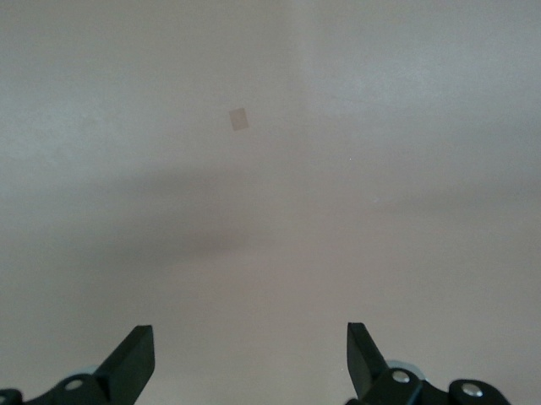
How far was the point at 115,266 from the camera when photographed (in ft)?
1.784

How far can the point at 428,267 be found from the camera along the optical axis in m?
0.541

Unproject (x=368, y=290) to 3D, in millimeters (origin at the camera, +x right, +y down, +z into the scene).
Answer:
(162, 143, 552)

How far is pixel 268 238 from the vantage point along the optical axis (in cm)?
53.0

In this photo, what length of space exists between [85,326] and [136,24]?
50.0 centimetres

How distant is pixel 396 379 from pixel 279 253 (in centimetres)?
43.6

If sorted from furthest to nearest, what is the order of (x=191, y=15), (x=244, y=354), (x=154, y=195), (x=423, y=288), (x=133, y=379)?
(x=244, y=354) → (x=423, y=288) → (x=154, y=195) → (x=191, y=15) → (x=133, y=379)

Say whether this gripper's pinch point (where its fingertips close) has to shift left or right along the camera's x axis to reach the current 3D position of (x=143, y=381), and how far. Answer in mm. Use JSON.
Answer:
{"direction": "left", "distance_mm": 44}

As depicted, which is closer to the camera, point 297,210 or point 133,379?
point 133,379

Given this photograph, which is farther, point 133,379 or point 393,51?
point 393,51

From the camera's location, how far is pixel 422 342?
577mm

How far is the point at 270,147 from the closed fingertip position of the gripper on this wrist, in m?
0.362

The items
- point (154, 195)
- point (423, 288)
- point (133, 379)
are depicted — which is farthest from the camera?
point (423, 288)

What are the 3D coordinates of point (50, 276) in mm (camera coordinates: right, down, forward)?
(-376, 119, 548)

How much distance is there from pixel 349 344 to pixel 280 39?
429mm

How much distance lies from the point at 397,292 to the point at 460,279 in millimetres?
106

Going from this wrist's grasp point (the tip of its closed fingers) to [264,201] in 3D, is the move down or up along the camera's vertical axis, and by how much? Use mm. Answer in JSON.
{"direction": "up", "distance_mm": 70}

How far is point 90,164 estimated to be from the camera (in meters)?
0.502

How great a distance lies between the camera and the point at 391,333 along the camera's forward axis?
57.3 cm

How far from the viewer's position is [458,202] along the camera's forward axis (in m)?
0.513

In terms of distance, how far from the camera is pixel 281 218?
0.521 metres

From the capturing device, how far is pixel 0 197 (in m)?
0.514

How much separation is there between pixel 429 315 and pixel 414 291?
0.187 feet

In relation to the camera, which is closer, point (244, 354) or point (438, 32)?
point (438, 32)

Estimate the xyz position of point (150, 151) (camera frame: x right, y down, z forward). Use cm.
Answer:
(-18.7, -8.3, 49.6)

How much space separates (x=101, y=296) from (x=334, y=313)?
15.82 inches

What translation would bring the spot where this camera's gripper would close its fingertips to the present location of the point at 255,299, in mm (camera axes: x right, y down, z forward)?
(-19, 98, 394)
